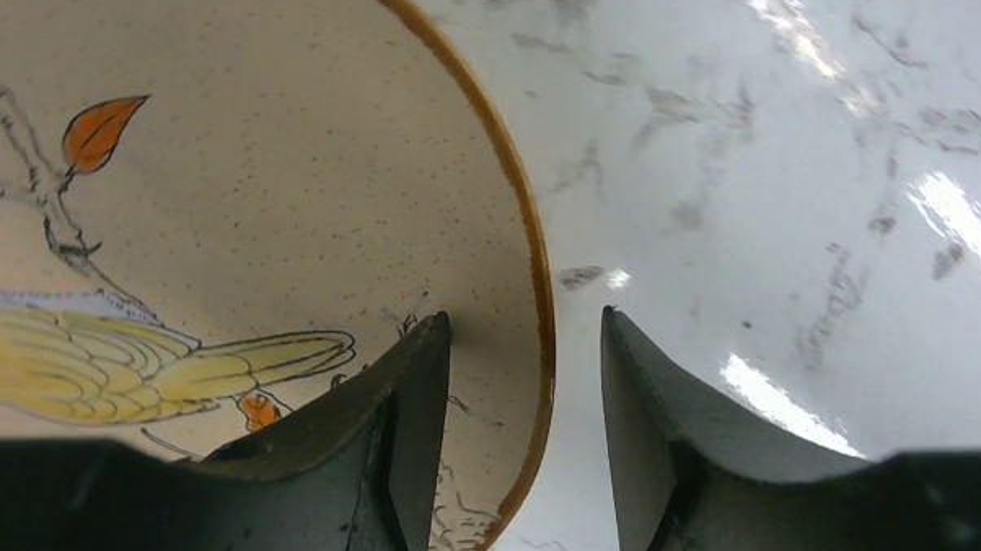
Q: is the tan plate at <258, 171> more right than the gripper fingers
Answer in JSON.
A: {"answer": false}
Q: Teleop check — nudging the hand 0.049 m forward, would it still be short of the tan plate at <258, 171>? Answer in JSON.
A: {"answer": false}
